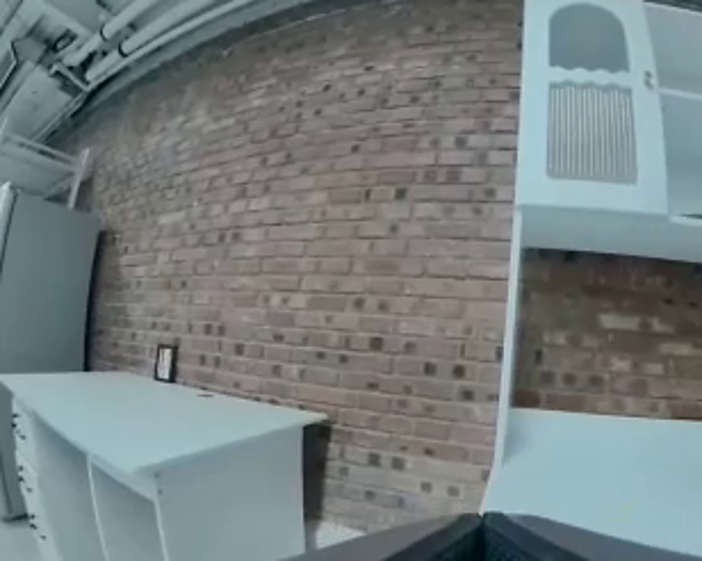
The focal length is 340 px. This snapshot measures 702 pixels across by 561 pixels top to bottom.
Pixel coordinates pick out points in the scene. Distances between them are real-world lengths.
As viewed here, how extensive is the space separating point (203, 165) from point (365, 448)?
53.89 inches

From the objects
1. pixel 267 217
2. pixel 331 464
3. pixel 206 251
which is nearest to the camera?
pixel 331 464

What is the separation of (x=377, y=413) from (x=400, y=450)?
0.131 m

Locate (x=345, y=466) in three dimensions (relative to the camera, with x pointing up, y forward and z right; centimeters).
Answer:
(-57.7, 101.6, -4.8)

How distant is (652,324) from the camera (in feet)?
2.201

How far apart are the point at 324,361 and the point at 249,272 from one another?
1.498 ft

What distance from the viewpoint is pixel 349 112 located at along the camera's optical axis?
1.287 m

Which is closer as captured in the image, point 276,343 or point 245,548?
point 245,548

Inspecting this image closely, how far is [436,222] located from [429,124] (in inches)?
14.11

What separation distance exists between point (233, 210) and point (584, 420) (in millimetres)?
1429

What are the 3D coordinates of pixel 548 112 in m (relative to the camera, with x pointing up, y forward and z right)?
(0.376, 0.630, 0.379)

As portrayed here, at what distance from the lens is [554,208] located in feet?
1.931

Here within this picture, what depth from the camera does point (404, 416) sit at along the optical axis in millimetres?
957

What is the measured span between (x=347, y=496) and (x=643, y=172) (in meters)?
1.196

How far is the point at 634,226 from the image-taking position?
0.551 metres

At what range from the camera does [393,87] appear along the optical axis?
123.1 centimetres

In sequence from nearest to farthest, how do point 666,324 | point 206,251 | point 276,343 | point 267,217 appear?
point 666,324 → point 276,343 → point 267,217 → point 206,251

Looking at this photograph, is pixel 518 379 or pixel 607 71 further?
pixel 518 379

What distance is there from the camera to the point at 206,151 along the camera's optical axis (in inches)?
63.77

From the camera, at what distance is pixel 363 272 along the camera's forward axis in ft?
3.653

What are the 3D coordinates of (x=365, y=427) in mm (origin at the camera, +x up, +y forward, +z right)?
(-444, 1008, 26)

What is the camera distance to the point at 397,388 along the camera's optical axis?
0.984 m
